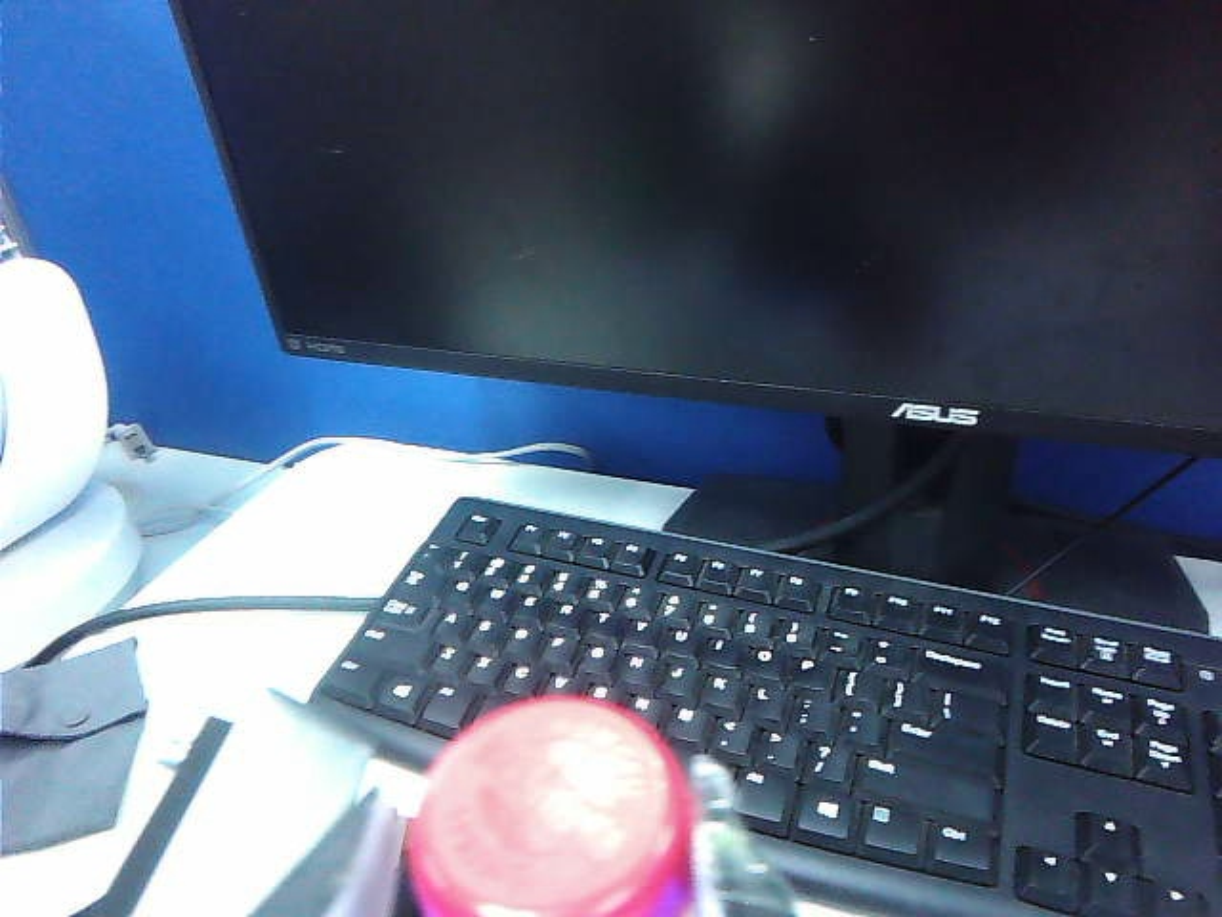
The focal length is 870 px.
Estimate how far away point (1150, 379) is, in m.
0.298
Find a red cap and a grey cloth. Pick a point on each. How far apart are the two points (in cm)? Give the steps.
Red cap: at (558, 810), depth: about 8.7 cm
Grey cloth: at (73, 711), depth: about 38.1 cm
Offset across the image: about 24.6 cm
Depth offset = 38.1 - 8.7 = 29.4 cm
Total distance = sqrt(offset across the image^2 + depth offset^2) = sqrt(24.6^2 + 29.4^2) = 38.3 cm
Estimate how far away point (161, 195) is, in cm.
55.8
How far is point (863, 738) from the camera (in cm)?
33.4
